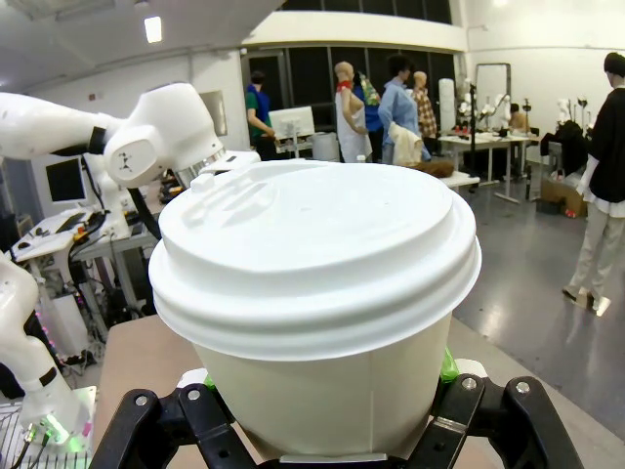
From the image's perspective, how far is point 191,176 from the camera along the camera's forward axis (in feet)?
1.615

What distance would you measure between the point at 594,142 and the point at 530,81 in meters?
5.357

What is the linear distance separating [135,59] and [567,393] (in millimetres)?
6948

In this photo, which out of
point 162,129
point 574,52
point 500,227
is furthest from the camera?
point 574,52

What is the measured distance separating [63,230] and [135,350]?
1.908 m

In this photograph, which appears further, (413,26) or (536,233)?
(413,26)

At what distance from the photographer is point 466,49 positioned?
6.777 metres

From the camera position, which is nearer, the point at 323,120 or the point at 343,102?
the point at 343,102

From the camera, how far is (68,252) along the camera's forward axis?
1863mm

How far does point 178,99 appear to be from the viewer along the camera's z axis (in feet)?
1.469

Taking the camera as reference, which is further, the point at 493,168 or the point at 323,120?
the point at 323,120

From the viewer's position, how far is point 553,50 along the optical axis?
483.8cm

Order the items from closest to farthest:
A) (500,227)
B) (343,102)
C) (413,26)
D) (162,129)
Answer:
(162,129), (343,102), (500,227), (413,26)

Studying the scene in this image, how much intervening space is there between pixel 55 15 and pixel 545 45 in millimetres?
7498

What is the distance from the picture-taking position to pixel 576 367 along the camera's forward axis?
5.039 feet

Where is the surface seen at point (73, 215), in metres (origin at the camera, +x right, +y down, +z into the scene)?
(-1.948, -0.220, 2.433)

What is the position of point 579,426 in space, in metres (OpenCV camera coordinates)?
(1.251, 0.863, 1.157)

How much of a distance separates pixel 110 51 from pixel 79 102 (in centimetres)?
140.3

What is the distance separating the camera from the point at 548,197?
3.919 m

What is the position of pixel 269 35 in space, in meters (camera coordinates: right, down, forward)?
(-0.772, -3.646, 5.506)

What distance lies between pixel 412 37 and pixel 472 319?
640.0cm

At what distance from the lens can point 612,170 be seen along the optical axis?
1.577 metres

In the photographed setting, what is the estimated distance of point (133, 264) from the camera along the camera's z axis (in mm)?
2452
